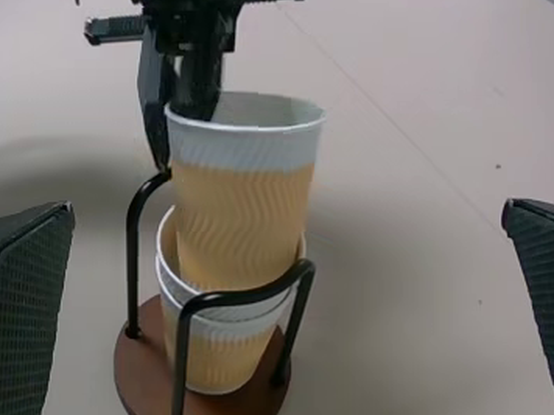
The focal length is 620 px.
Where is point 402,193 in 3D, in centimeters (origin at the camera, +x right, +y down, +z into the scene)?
(9.8, -1.2, 50.1)

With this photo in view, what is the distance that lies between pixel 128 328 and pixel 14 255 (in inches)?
11.53

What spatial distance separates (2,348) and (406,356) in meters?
0.343

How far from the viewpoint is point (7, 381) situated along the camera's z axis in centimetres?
7.3

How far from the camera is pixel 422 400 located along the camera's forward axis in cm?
36.9

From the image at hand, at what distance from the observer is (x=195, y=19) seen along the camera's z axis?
279 mm

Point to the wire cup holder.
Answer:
(204, 395)

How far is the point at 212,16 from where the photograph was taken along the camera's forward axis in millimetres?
280

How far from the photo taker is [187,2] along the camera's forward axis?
27.3cm

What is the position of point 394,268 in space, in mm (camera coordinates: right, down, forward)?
(80, 41, 440)

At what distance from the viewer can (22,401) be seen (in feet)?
0.254

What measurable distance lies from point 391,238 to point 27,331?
398 millimetres

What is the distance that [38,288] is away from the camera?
8.5 cm

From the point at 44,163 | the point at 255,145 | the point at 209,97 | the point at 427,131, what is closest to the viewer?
the point at 255,145

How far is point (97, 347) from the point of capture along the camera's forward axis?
363mm

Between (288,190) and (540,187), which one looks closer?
(288,190)

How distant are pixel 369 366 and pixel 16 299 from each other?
1.070ft

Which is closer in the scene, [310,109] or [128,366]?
[310,109]
